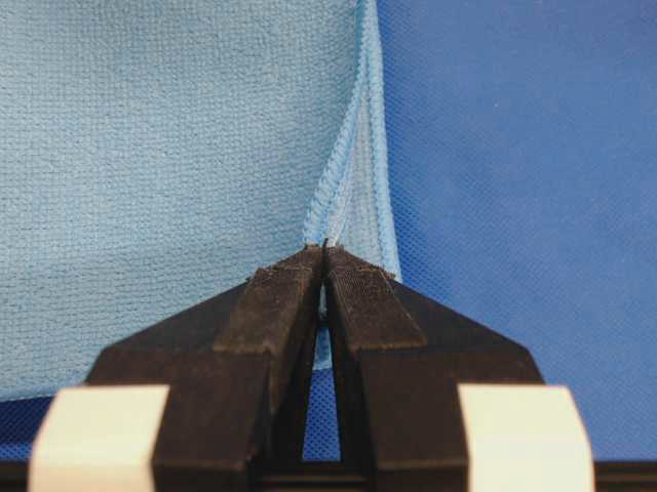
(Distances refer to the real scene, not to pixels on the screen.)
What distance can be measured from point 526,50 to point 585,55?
19 mm

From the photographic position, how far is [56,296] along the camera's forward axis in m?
0.172

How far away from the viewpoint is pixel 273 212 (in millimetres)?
181

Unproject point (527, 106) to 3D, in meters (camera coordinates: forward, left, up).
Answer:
(0.195, -0.063, 0.041)

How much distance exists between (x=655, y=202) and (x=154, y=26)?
0.511ft

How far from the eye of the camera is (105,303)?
116mm

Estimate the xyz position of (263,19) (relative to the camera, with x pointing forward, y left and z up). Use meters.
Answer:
(0.192, 0.016, 0.065)

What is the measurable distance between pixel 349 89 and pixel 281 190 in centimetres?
3.6

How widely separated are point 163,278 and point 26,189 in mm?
69

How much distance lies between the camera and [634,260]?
0.189 m

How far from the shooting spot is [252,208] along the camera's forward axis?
7.13 inches

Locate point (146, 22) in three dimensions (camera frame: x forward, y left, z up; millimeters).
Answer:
(189, 49, 64)

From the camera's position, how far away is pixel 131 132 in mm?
184

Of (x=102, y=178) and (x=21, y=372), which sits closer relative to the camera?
(x=21, y=372)

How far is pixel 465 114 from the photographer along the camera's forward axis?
19.3 centimetres

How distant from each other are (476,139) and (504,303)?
0.087 metres

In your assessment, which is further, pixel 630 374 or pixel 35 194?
pixel 35 194

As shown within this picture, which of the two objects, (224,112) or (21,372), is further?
(224,112)

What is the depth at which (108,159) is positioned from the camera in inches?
7.16

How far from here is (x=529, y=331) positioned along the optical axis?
104 millimetres

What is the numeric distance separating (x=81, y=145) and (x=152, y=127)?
2.0 cm
